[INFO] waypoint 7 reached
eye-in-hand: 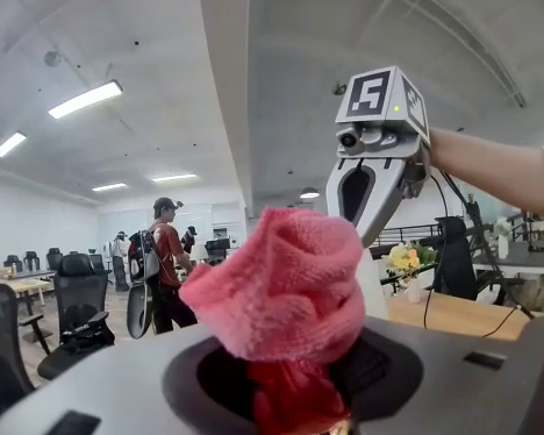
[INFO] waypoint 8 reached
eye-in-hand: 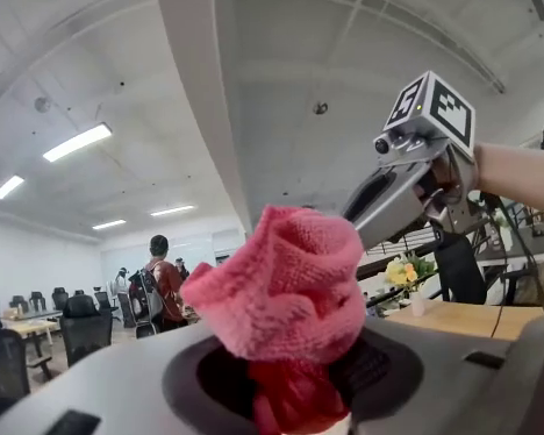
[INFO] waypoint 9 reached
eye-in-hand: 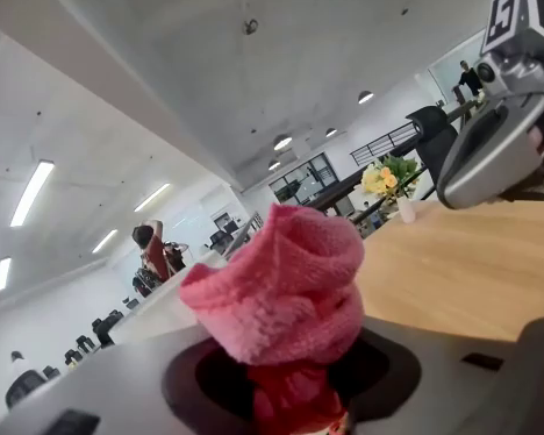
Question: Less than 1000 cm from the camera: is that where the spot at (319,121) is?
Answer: yes

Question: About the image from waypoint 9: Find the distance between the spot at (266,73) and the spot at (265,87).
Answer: They're about 41 cm apart.

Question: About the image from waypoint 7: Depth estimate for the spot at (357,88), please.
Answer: The spot at (357,88) sits about 16 cm away.

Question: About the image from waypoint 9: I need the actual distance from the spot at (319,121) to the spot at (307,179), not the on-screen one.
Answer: My estimate is 233 cm.

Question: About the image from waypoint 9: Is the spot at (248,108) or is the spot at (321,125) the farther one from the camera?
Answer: The spot at (321,125) is the more distant one.

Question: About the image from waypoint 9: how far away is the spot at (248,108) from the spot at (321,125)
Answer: Roughly 358 cm in a straight line.

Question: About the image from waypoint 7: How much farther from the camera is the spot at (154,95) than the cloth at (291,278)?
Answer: 225 cm more distance.

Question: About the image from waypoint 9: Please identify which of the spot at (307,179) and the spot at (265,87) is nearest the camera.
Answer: The spot at (265,87) is nearer the lens.

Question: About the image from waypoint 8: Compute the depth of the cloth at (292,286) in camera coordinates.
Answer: The cloth at (292,286) sits about 6 cm away.

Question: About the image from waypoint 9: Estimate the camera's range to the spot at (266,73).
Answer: 294 cm, roughly.

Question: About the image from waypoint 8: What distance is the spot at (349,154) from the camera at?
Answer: Estimated at 403 cm.

